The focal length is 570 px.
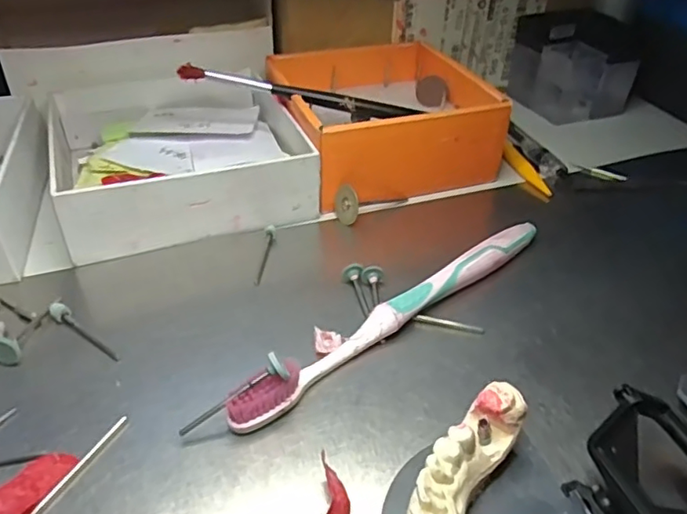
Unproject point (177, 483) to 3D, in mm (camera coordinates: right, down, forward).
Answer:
(-55, 76, 191)

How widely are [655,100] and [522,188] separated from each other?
0.186m

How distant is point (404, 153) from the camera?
1.063 feet

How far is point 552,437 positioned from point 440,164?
17.7cm

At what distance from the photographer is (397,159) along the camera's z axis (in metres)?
0.324

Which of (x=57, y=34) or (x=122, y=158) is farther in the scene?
(x=57, y=34)

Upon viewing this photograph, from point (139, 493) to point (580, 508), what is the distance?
0.140m

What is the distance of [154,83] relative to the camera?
0.383m

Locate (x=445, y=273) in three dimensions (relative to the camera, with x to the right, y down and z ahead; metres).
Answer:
(0.047, 0.007, 0.262)

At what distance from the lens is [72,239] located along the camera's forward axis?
0.903ft

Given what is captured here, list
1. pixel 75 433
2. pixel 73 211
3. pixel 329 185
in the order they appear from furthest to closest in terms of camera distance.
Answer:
pixel 329 185 > pixel 73 211 > pixel 75 433

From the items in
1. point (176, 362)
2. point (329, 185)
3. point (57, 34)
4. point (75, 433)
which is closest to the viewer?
point (75, 433)

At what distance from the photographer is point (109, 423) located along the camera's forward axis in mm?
208

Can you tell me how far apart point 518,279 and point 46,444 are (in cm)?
21.2

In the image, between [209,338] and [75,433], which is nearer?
[75,433]

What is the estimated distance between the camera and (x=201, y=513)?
0.182 m

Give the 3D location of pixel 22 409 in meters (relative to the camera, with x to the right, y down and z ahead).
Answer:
(-0.120, 0.057, 0.213)

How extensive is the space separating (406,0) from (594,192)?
0.607 ft

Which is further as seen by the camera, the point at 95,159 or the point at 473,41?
the point at 473,41

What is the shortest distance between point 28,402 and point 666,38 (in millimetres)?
476

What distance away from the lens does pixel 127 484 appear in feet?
0.625

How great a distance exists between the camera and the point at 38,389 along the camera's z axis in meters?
0.221

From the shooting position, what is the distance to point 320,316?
0.255 meters
